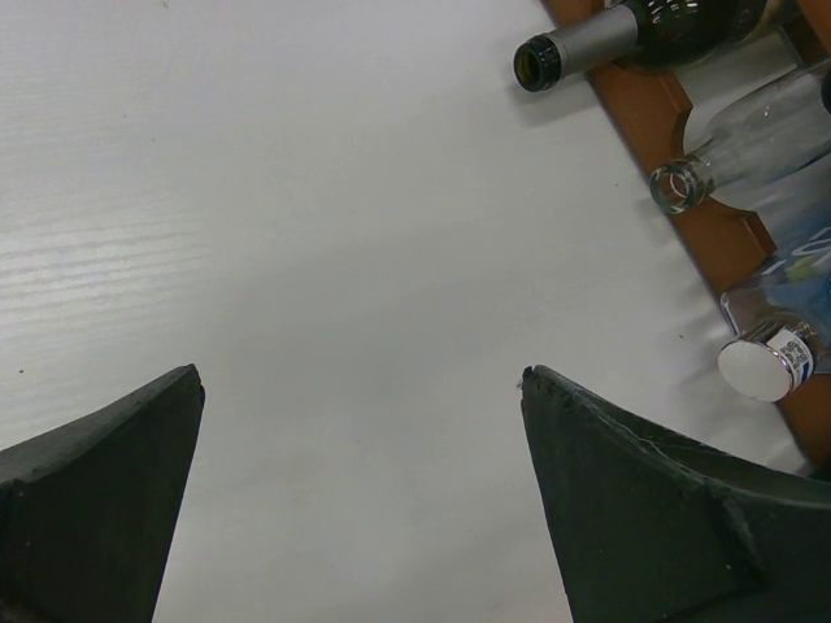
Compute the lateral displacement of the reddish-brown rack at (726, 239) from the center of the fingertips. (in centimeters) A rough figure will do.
right by 22
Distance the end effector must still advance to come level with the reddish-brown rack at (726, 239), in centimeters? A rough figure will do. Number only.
16
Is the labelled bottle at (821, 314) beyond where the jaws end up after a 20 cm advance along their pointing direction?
no
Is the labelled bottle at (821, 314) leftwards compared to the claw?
no
